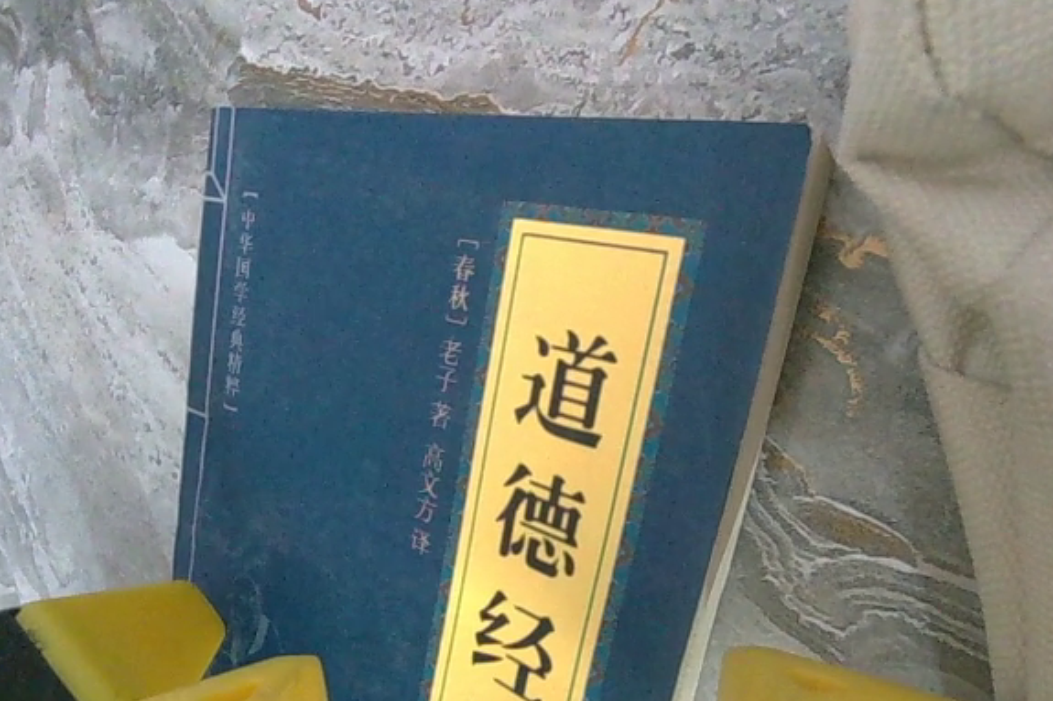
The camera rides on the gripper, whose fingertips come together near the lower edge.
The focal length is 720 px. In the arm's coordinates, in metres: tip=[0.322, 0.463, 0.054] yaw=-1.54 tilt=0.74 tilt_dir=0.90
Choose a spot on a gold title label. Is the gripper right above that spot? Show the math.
Gold title label: pixel (559, 507)
Where the gripper would land: (594, 647)
Gap right in the picture ≈ -0.005 m
Gap up in the picture ≈ 0.021 m
Picture right, in the arm's axes = (cos(yaw), sin(yaw)) = (cos(-1.54), sin(-1.54)) = (0.031, -1.000)
Picture up, in the arm's axes = (-sin(yaw), cos(yaw)) = (1.000, 0.031)
Move = gap right × picture right + gap up × picture up = -0.005 × (0.031, -1.000) + 0.021 × (1.000, 0.031) = (0.021, 0.006) m
Target = tip + move = (0.322, 0.463) + (0.021, 0.006) = (0.343, 0.469) m
Distance to move = √(0.021² + 0.006²) = 0.022 m
Lined up (within 0.02 m)? 0.022 ≥ 0.02, so no
